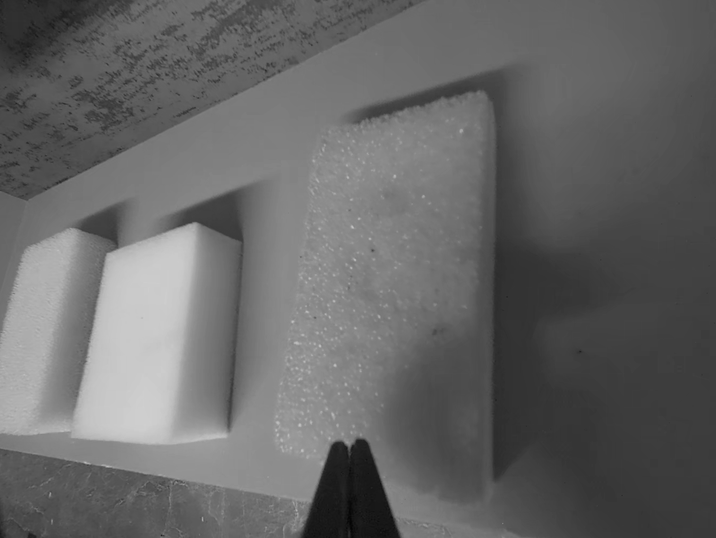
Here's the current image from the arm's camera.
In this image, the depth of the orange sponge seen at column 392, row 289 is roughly 4.7 inches.
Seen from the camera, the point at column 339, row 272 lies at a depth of 5.1 inches.
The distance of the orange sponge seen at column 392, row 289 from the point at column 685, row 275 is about 3.1 inches.
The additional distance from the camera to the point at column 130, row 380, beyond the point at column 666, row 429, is 2.1 inches.
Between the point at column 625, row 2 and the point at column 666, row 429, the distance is 5.1 inches.
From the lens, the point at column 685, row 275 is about 4.0 inches away.
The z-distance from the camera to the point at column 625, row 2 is 5.0 inches.
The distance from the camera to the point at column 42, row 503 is 17.1 inches.
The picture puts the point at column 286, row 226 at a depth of 6.8 inches.
